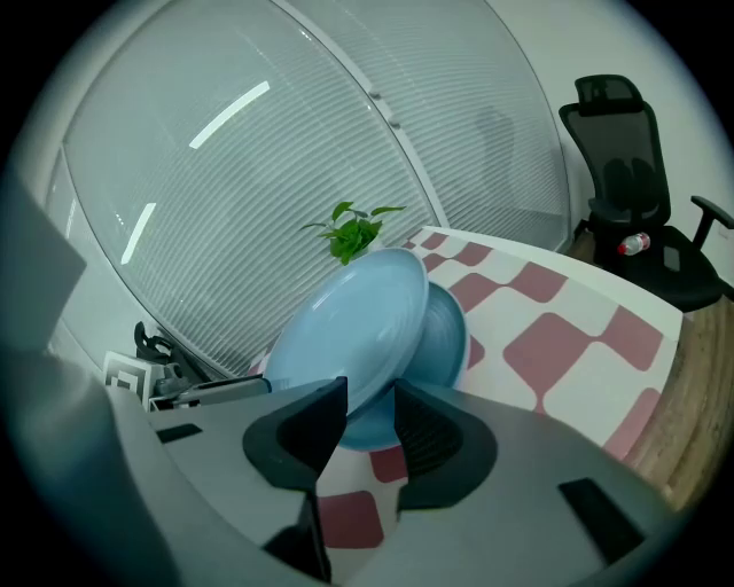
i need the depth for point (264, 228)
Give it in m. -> 0.458 metres
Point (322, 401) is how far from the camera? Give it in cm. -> 7.8 centimetres
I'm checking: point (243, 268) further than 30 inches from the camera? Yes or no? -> No
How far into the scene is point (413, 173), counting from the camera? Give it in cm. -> 47.7 centimetres
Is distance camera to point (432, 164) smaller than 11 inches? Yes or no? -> No
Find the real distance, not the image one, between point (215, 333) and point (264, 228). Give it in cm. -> 46.9 centimetres
